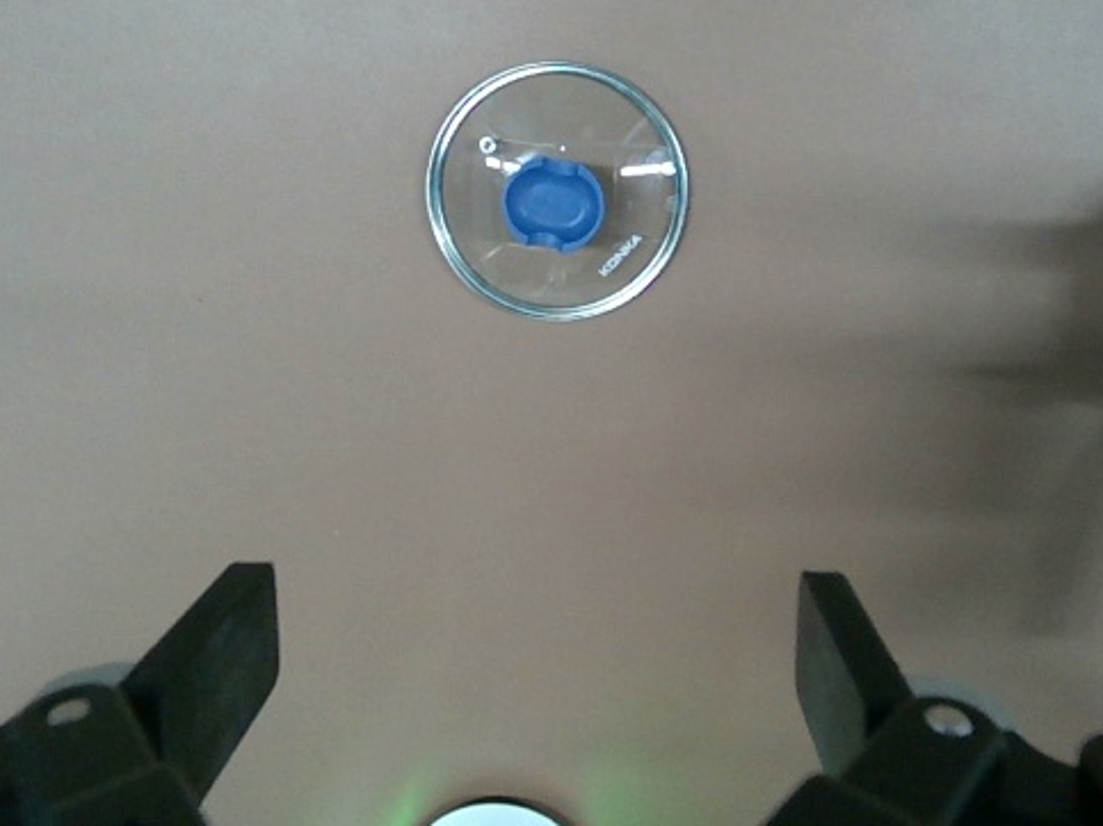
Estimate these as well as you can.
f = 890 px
Q1. How broad is the lid at (558, 174)?
A1. Around 17.1 cm, I'd say.

Q2. Could you estimate how far the lid at (558, 174) is from the camera?
A2. Approximately 53.1 cm.

